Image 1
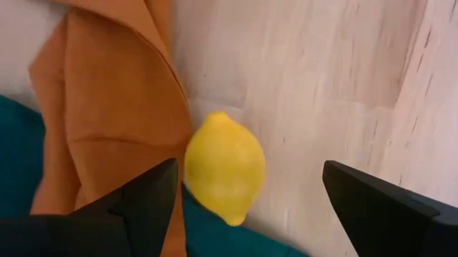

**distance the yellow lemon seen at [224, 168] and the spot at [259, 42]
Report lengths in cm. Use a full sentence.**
Going straight from the yellow lemon seen at [224, 168] to the spot at [259, 42] covers 9 cm.

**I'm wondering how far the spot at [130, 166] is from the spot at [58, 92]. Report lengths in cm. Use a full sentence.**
A string stretched from the spot at [58, 92] to the spot at [130, 166] would measure 6 cm.

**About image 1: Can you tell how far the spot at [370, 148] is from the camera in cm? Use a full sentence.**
In camera coordinates, the spot at [370, 148] has a depth of 15 cm.

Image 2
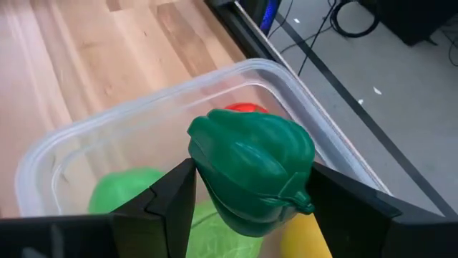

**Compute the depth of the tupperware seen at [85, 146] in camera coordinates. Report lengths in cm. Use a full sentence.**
The image puts the tupperware seen at [85, 146] at a depth of 13 cm.

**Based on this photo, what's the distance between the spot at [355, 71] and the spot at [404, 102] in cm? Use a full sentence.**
The real-world distance between the spot at [355, 71] and the spot at [404, 102] is approximately 37 cm.

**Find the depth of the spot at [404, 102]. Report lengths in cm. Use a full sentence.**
In this image, the depth of the spot at [404, 102] is roughly 150 cm.

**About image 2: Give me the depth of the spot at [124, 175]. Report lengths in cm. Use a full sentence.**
As far as I can tell, the spot at [124, 175] is 14 cm from the camera.

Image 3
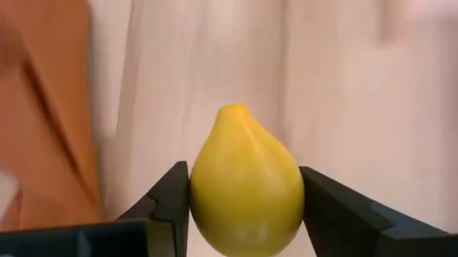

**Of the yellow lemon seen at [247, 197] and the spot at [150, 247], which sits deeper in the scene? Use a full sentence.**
Of the yellow lemon seen at [247, 197] and the spot at [150, 247], the one sitting further away is the yellow lemon seen at [247, 197].

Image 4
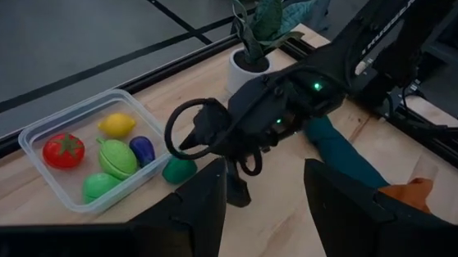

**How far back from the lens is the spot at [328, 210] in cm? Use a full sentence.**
The camera sees the spot at [328, 210] at a depth of 8 cm.

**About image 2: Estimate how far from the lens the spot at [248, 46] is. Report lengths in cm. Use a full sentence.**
The camera sees the spot at [248, 46] at a depth of 25 cm.

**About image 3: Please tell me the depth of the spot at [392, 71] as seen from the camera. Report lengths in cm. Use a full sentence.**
The depth of the spot at [392, 71] is 20 cm.

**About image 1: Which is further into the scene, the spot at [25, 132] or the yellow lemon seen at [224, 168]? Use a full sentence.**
Between the yellow lemon seen at [224, 168] and the spot at [25, 132], the one that lies farther from the camera is the spot at [25, 132].

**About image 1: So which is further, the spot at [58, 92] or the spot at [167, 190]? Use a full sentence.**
Given the spot at [58, 92] and the spot at [167, 190], the farther one from the lens is the spot at [58, 92].

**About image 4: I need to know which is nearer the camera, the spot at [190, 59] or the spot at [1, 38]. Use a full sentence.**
Of the spot at [190, 59] and the spot at [1, 38], the lower depth value goes to the spot at [190, 59].

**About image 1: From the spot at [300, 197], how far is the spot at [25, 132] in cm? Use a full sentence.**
The distance of the spot at [300, 197] from the spot at [25, 132] is about 17 cm.

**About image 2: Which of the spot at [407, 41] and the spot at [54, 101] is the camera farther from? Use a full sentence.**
Of the spot at [407, 41] and the spot at [54, 101], the more remote from the camera is the spot at [407, 41].

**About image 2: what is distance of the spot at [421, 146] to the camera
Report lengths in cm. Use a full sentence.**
The spot at [421, 146] sits 137 cm from the camera.

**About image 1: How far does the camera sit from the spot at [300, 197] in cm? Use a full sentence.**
The spot at [300, 197] appears at a camera distance of 15 cm.

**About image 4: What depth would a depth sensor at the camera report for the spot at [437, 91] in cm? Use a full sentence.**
The distance between the lens and the spot at [437, 91] is 232 cm.

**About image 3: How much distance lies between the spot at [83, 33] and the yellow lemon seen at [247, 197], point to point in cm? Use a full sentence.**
The Euclidean distance from the spot at [83, 33] to the yellow lemon seen at [247, 197] measures 21 cm.

